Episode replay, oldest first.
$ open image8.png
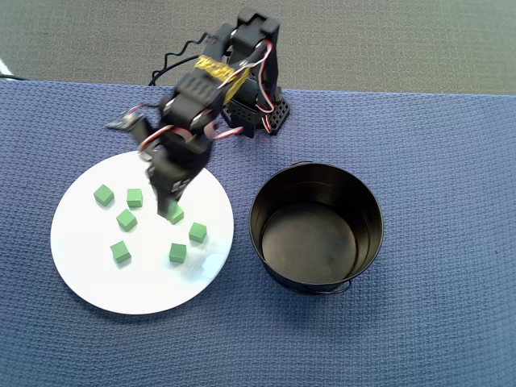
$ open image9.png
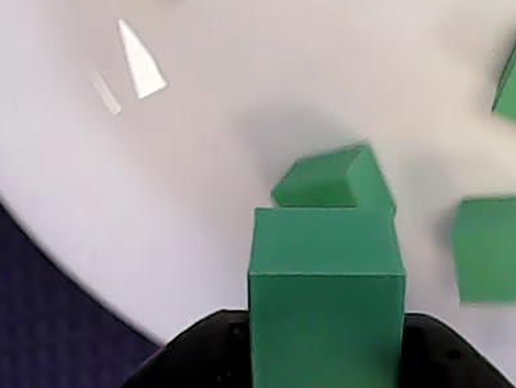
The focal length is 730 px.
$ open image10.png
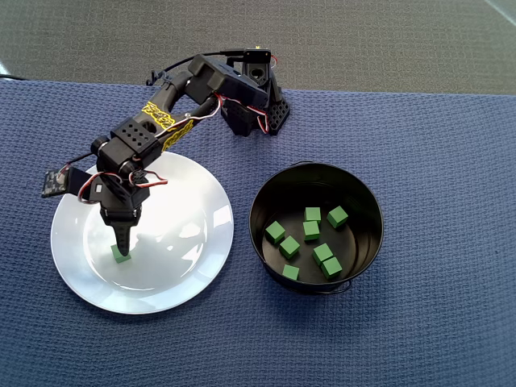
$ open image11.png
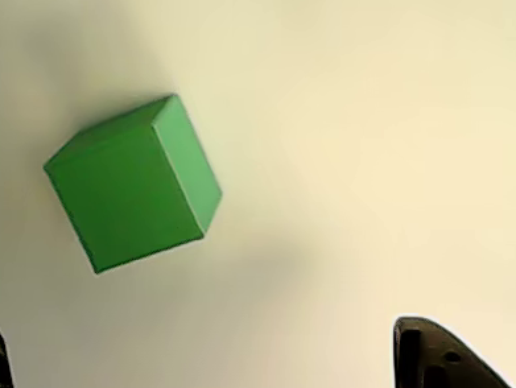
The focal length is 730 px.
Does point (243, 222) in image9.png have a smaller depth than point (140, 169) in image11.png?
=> no
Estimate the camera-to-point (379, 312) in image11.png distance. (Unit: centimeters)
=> 14.3 cm
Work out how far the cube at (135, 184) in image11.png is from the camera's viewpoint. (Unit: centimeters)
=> 11.1 cm
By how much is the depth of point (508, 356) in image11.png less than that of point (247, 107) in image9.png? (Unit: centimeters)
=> 5.6 cm
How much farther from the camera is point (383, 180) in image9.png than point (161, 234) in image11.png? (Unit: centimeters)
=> 7.6 cm
